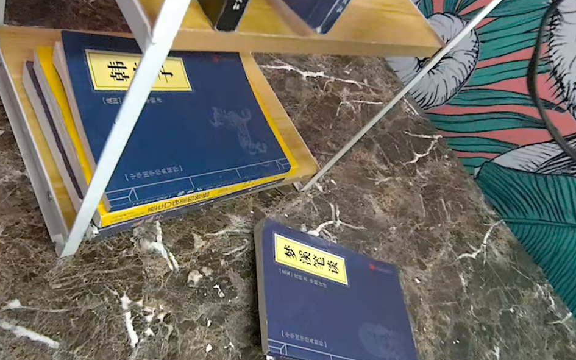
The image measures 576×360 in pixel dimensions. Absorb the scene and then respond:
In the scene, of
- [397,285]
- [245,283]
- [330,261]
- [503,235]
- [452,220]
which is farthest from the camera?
[503,235]

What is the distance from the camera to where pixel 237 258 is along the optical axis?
1.298 feet

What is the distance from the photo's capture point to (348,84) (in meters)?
0.732

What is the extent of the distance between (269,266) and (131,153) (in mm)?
163

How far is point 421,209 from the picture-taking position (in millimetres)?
643

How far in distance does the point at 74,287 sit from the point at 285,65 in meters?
0.459

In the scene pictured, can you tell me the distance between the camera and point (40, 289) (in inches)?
10.90

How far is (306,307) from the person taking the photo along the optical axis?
0.382m

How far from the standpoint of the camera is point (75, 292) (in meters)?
0.291

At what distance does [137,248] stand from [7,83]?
0.550 ft

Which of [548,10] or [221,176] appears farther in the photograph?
[548,10]

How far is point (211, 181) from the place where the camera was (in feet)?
1.101

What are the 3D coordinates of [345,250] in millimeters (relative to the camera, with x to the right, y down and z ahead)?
(61, 75, 465)

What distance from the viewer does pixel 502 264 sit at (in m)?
0.686

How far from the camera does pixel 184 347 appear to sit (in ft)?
1.037

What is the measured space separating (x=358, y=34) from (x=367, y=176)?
32.9 cm

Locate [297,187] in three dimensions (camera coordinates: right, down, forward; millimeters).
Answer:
(8, 10, 501)

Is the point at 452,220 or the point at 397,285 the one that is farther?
the point at 452,220

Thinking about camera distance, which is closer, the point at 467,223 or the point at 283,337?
the point at 283,337

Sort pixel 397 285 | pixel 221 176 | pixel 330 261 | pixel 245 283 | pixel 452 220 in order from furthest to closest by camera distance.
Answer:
pixel 452 220, pixel 397 285, pixel 330 261, pixel 245 283, pixel 221 176

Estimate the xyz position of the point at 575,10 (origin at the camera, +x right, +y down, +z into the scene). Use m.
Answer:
(0.447, -0.247, 0.739)

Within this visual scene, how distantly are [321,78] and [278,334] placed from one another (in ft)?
1.459

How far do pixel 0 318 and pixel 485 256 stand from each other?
25.54 inches
